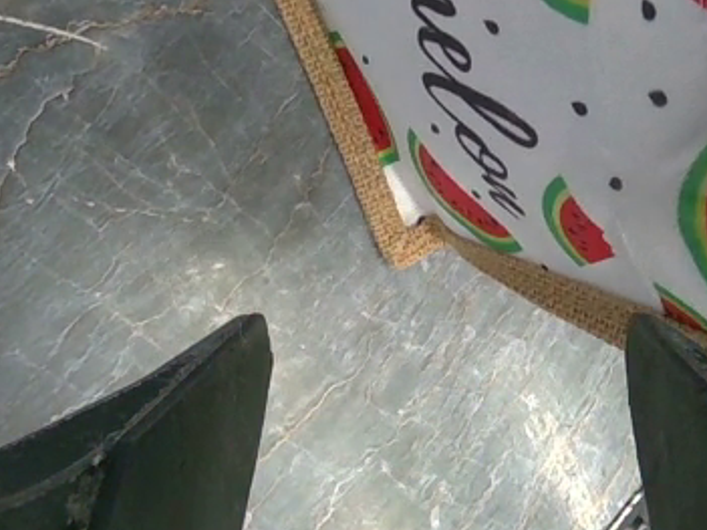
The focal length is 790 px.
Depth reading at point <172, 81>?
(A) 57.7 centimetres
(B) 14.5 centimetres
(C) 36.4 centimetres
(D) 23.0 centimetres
D

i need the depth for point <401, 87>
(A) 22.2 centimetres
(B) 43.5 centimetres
A

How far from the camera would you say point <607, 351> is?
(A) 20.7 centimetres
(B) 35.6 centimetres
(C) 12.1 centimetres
B

